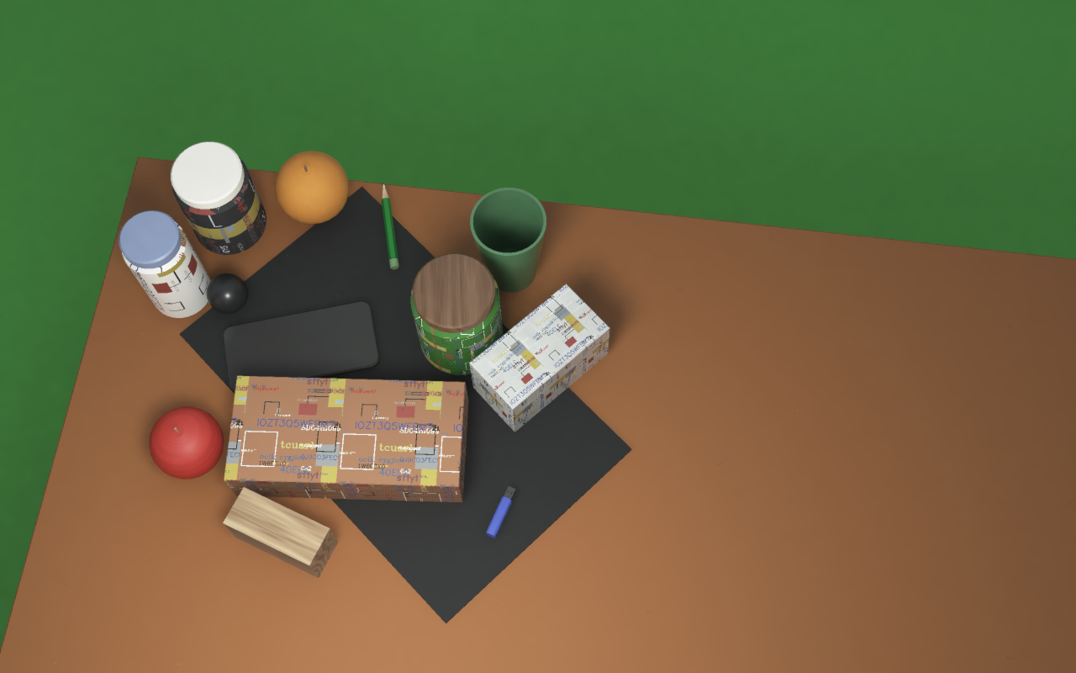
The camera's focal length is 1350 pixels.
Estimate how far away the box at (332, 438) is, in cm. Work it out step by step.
Actual span ~ 23.0 cm
Opposite edges: (230, 435), (466, 442)
Span in pixels = sqrt((466 - 230)**2 + (442 - 435)**2) = 236 px
Depth = focal length * actual span / span in pixels = 1350 * 23.0 / 236 = 131.6 cm
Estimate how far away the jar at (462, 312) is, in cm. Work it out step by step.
Actual span ~ 8.4 cm
Opposite edges: (414, 319), (500, 308)
Span in pixels = sqrt((500 - 414)**2 + (319 - 308)**2) = 87 px
Depth = focal length * actual span / span in pixels = 1350 * 8.4 / 87 = 130.3 cm
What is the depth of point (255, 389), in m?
1.328
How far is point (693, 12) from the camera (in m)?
2.305
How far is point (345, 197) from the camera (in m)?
1.433
